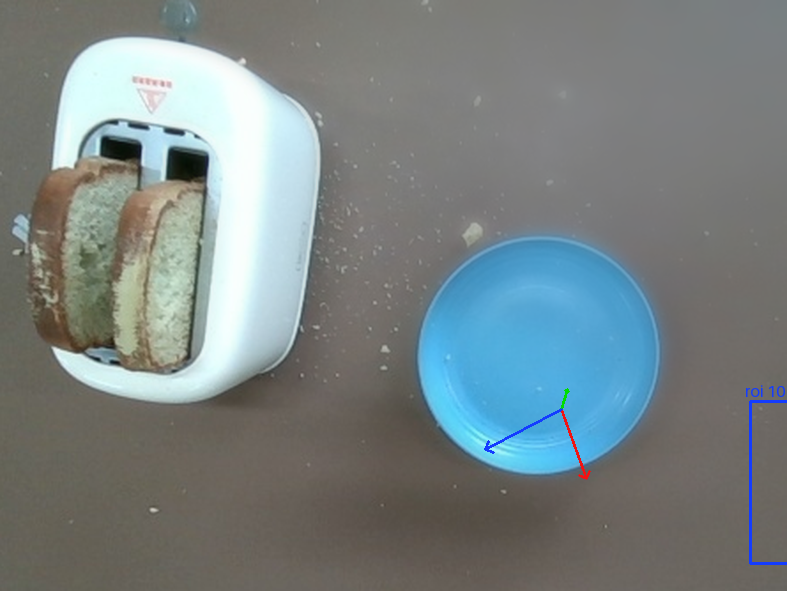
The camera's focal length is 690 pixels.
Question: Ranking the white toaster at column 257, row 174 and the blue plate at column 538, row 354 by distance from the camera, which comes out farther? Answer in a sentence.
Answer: Comparing the blue plate at column 538, row 354 and the white toaster at column 257, row 174, the more distant object is the blue plate.

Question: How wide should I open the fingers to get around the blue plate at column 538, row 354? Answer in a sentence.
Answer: The true width of the blue plate at column 538, row 354 is 19.8 cm.

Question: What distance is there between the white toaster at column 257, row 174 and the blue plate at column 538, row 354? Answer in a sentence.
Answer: Going straight from the white toaster at column 257, row 174 to the blue plate at column 538, row 354 covers 27.5 cm.

